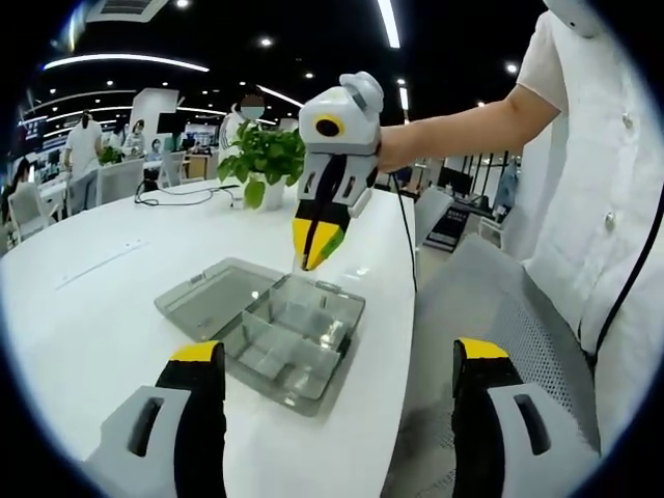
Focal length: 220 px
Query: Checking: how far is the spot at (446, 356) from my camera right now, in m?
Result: 0.225
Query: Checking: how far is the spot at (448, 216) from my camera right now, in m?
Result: 2.707
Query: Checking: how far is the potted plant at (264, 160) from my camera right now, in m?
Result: 0.615
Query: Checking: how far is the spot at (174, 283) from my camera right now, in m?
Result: 0.286
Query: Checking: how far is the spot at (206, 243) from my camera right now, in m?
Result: 0.432
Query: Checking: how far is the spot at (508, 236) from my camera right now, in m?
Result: 1.940
